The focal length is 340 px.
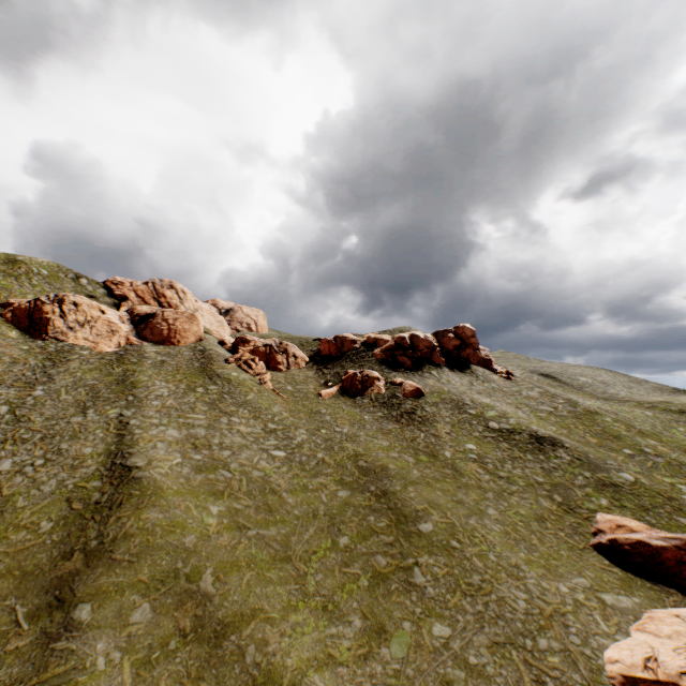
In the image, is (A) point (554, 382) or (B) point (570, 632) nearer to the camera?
(B) point (570, 632)

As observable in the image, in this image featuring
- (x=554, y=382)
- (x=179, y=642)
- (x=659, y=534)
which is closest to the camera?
(x=179, y=642)

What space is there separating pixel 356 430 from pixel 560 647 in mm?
24553

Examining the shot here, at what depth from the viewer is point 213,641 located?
17.0 metres

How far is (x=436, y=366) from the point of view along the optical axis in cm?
5494

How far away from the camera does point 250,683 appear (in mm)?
15617

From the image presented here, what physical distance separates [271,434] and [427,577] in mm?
20424

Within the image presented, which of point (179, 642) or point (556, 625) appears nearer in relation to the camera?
point (179, 642)

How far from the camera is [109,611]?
17.4 m

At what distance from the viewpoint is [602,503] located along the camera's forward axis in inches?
1203

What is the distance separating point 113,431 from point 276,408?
16.7 meters

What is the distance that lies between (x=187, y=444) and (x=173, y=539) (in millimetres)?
10603

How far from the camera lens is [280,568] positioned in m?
21.5

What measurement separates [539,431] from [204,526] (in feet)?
120

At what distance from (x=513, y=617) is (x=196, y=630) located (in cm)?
1721

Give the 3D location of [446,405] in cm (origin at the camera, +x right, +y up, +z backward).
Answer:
(1344, -815, -4456)

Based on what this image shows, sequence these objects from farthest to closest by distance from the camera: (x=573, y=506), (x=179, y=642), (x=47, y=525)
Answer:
1. (x=573, y=506)
2. (x=47, y=525)
3. (x=179, y=642)

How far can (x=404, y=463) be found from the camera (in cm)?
3369

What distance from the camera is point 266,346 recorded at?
56.8m

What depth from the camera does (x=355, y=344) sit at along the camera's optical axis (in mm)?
62156

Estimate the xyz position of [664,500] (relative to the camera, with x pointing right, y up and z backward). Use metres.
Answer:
(28.85, -14.11, -30.83)

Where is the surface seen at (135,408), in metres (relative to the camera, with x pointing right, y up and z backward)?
(-20.75, -6.59, -34.31)

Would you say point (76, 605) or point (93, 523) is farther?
point (93, 523)
